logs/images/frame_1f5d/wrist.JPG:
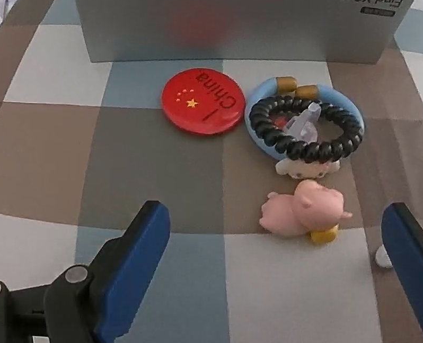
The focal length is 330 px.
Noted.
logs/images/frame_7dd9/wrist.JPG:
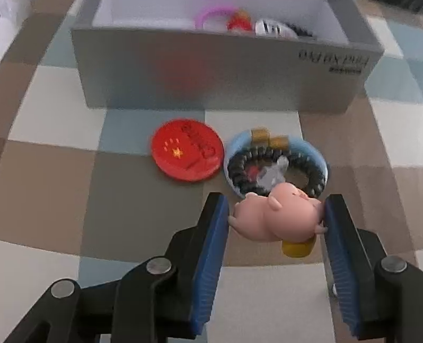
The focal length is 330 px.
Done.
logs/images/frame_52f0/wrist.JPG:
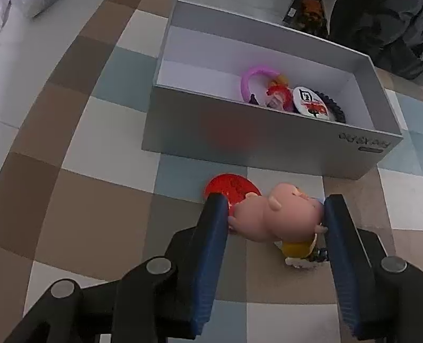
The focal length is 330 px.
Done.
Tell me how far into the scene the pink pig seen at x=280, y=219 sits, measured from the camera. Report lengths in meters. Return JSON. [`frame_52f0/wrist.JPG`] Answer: {"result_m": 0.109}
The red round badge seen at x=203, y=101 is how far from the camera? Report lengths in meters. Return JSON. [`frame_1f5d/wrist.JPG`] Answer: {"result_m": 0.156}
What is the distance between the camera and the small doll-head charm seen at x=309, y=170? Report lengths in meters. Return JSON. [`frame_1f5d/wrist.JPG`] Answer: {"result_m": 0.137}
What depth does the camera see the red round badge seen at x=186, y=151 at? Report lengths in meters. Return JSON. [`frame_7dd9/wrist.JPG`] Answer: {"result_m": 0.182}
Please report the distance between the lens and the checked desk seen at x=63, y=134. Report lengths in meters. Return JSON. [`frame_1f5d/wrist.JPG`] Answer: {"result_m": 0.150}
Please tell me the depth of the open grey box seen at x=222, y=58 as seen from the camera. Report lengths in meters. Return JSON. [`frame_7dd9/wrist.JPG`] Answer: {"result_m": 0.166}
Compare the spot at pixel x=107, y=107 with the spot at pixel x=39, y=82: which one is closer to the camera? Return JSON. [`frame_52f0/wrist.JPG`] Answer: {"result": "spot at pixel x=107, y=107"}
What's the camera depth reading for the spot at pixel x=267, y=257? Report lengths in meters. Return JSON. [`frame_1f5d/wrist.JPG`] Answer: {"result_m": 0.130}
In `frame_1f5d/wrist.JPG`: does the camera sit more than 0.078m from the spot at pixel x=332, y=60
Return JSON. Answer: {"result": true}
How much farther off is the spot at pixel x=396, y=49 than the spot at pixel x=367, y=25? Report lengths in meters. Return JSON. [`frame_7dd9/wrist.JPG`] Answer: {"result_m": 0.088}
